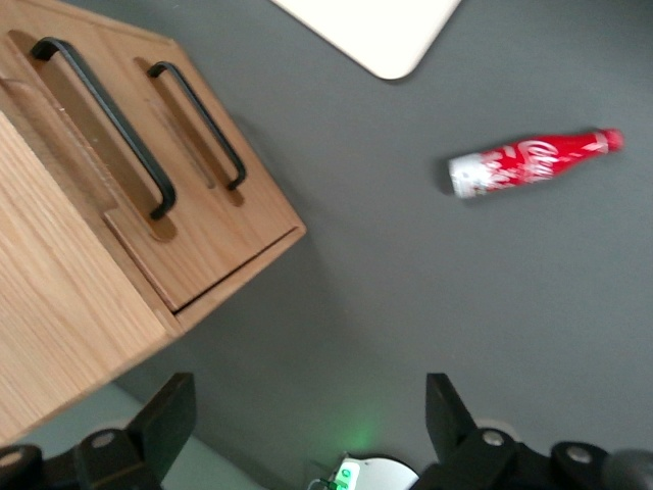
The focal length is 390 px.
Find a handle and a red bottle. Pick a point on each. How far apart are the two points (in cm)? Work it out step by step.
Handle: pixel (44, 50), depth ≈ 31.7 cm
Red bottle: pixel (536, 158), depth ≈ 46.2 cm
Offset in the image plane ≈ 47.9 cm
Depth offset = 46.2 − 31.7 = 14.5 cm
Total distance = √(offset in the image plane² + depth offset²) = √(47.9² + 14.5²) = 50.0 cm
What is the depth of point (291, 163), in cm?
58.7
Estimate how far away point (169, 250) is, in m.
0.340
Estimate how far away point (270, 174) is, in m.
0.600
